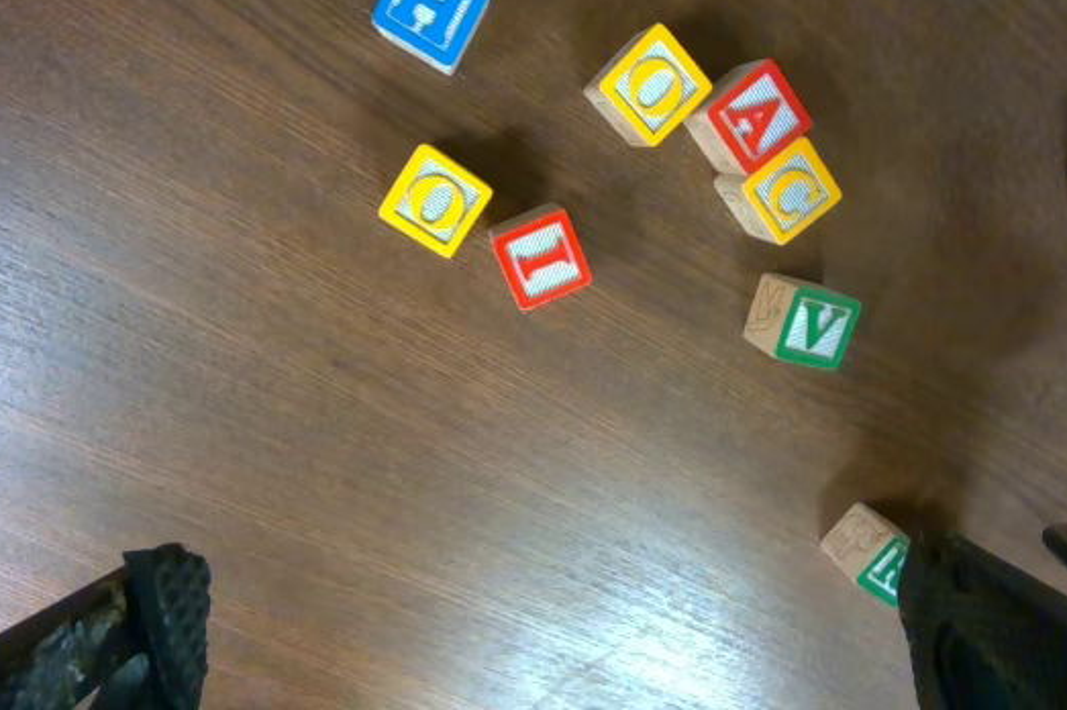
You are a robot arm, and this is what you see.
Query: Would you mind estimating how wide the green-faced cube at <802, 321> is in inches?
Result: approx. 1.6 inches
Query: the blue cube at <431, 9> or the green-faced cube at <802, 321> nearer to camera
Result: the blue cube
